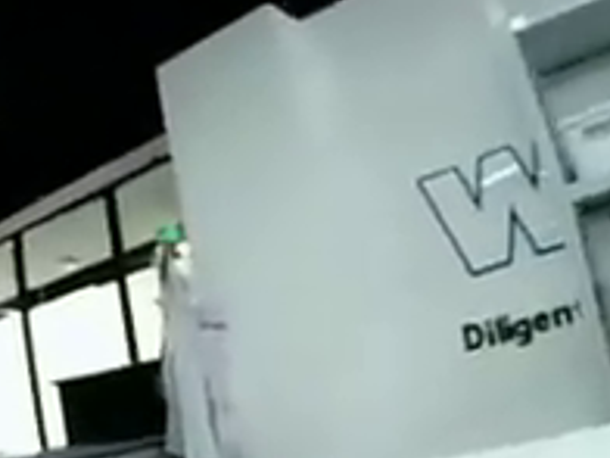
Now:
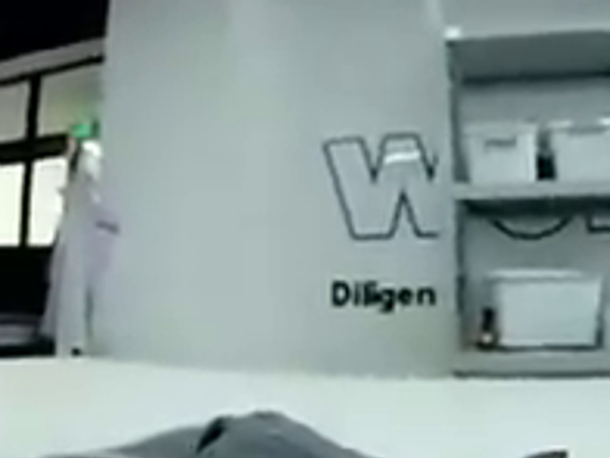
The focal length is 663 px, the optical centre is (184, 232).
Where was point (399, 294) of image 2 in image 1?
[535, 321]
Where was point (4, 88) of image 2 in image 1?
[81, 209]
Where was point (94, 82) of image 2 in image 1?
[169, 181]
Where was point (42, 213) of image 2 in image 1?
[145, 327]
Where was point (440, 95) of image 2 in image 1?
[523, 95]
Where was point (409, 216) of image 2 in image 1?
[524, 235]
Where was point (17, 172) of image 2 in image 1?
[112, 291]
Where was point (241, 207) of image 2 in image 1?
[349, 272]
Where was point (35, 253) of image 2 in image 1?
[146, 370]
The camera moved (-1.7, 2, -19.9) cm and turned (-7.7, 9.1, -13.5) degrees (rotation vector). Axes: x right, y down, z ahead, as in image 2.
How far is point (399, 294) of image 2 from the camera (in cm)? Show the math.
Match in image 1: (535, 321)
Lens distortion: too large to triangulate
Depth ≈ 268.6 cm
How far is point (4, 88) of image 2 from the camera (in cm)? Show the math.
Match in image 1: (81, 209)
Lens distortion: too large to triangulate
Depth ≈ 458.7 cm
